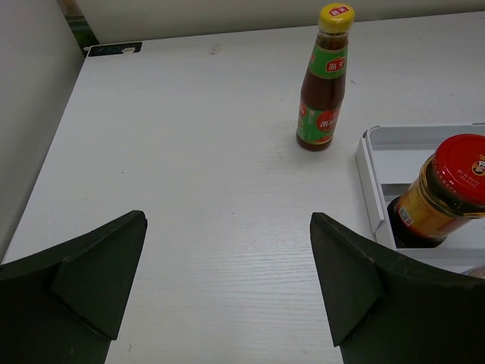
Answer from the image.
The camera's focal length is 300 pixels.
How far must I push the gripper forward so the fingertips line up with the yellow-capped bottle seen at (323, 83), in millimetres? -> 218 millimetres
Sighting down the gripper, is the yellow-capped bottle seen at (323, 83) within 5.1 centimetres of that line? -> No
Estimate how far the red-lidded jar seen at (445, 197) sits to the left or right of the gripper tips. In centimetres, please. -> 17.6 centimetres to the right
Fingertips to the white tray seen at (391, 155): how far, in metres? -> 0.340 metres
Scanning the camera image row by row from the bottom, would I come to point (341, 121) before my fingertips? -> No
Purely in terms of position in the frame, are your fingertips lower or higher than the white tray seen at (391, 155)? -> Lower
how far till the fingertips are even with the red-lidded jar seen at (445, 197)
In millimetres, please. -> 65 millimetres
